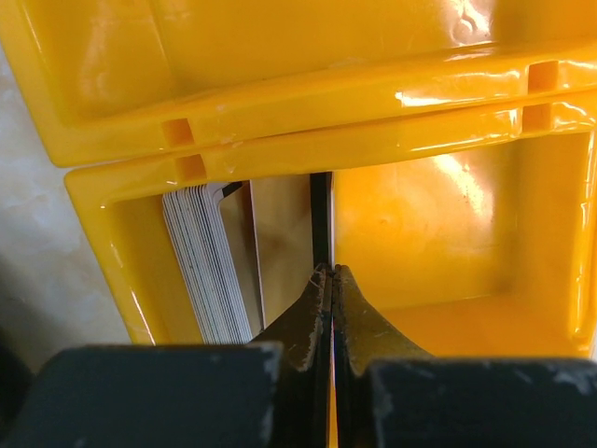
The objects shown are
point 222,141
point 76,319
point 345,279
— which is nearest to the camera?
point 222,141

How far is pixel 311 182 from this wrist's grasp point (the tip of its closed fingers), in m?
0.045

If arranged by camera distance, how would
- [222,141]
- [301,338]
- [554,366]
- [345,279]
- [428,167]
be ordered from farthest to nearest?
[428,167], [345,279], [222,141], [301,338], [554,366]

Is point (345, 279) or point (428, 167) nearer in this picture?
point (345, 279)

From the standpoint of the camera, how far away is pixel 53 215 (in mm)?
202

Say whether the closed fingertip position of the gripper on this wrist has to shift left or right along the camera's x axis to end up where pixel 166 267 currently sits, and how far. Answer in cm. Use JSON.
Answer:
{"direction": "left", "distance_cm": 5.7}

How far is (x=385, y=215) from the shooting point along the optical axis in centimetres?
18.4

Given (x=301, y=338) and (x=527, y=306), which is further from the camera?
(x=527, y=306)

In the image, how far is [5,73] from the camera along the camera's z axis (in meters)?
0.177

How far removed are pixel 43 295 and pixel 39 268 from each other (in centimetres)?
1.6

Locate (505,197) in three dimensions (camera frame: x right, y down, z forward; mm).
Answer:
(94, -12, 176)

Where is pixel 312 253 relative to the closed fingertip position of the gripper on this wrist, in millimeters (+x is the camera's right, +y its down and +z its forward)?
(-6, -6, 39)

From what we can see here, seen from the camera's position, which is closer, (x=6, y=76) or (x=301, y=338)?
(x=301, y=338)

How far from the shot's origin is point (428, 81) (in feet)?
0.302

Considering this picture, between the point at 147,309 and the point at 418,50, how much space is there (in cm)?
13.8

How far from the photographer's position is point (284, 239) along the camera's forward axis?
0.184m

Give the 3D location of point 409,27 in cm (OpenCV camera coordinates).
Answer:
(4.4, -7.7, 15.4)

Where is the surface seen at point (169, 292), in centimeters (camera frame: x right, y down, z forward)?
(-4.3, 2.3, 14.0)

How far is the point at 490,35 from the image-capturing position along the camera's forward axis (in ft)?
0.506

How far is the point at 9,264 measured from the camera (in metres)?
0.215

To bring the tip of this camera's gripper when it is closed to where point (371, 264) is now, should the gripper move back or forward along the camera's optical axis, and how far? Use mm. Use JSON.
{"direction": "forward", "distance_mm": 45}

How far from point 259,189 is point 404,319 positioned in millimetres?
95

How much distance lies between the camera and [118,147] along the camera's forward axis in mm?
106

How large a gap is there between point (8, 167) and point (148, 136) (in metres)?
0.129

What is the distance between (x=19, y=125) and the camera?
185mm

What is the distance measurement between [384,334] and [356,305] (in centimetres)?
2.0

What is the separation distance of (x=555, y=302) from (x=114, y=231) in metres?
0.168
